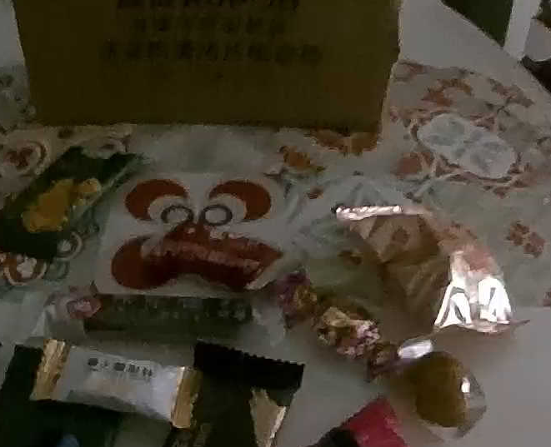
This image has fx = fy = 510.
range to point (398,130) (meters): 0.344
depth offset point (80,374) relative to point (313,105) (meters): -0.156
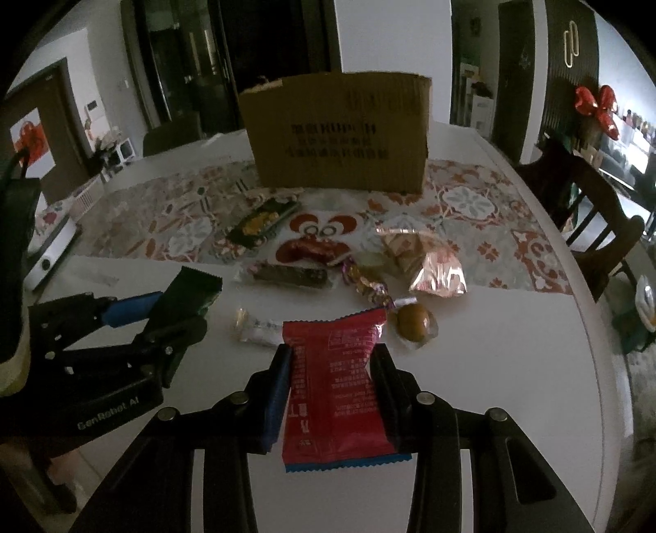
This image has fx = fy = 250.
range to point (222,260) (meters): 0.254
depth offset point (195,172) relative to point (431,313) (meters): 0.288
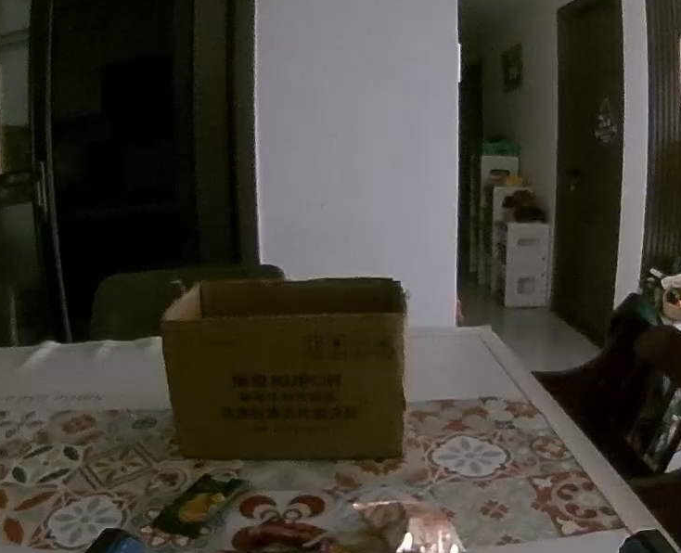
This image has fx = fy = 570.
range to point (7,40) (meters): 1.652
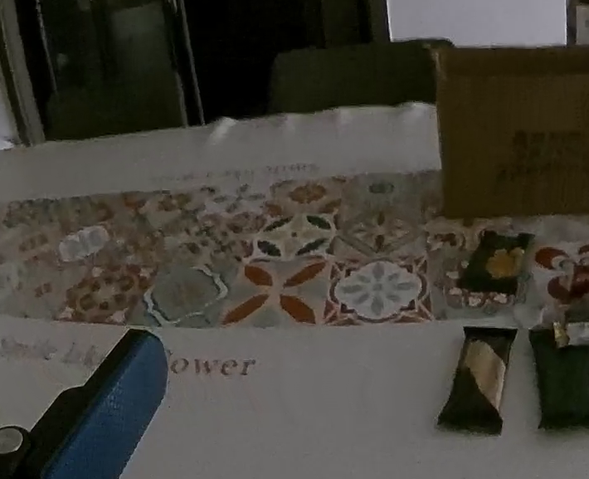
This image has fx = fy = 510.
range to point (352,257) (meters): 0.481
